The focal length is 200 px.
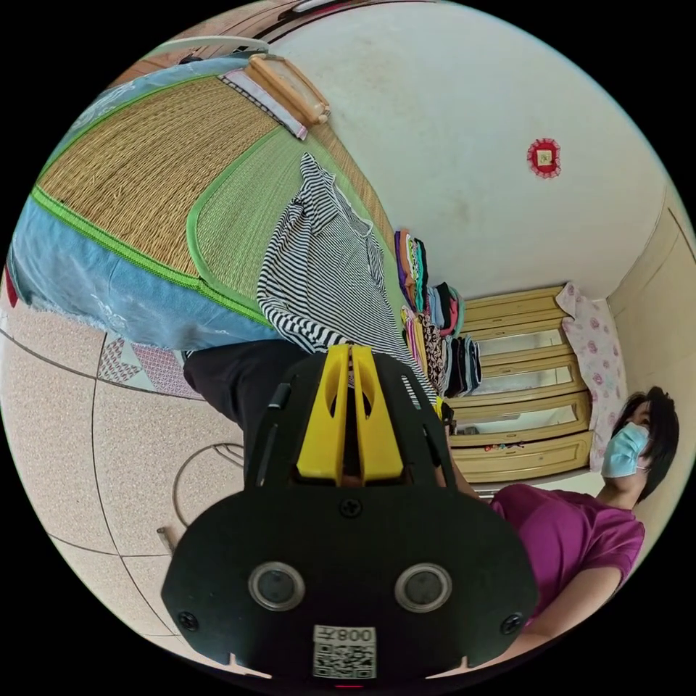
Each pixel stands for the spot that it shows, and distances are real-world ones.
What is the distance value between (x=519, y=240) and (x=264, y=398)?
261.9 cm

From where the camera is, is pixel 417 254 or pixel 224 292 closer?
pixel 224 292

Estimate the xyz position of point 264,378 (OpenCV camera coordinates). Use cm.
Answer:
(-18.6, 5.4, 41.2)

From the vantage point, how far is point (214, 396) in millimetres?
473

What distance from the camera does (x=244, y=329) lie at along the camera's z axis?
40.8cm

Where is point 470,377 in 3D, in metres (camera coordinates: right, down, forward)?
(1.257, 0.257, 1.904)

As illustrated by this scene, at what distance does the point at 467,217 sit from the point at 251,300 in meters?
2.028

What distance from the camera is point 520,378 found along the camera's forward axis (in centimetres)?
209.9

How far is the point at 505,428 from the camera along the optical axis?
207.2 centimetres

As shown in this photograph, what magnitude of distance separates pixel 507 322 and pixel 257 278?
3050 millimetres

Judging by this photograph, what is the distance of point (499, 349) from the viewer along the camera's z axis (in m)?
2.341

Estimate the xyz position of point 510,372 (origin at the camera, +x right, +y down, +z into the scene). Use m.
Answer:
(2.108, 0.257, 2.181)

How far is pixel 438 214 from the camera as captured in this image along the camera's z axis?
4.908 ft

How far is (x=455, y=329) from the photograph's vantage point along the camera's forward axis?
2.200 meters

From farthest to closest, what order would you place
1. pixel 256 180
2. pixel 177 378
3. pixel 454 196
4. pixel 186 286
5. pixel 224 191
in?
1. pixel 454 196
2. pixel 177 378
3. pixel 256 180
4. pixel 224 191
5. pixel 186 286

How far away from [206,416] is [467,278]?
302.2cm

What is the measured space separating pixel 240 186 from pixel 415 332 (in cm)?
126.9

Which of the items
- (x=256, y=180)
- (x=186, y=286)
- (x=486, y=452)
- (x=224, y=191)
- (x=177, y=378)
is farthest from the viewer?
(x=486, y=452)

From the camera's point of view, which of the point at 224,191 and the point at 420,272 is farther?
the point at 420,272

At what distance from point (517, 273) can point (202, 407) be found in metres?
3.450

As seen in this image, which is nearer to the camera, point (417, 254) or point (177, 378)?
point (177, 378)

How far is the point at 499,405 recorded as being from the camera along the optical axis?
2180 millimetres

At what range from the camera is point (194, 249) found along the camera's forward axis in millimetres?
265
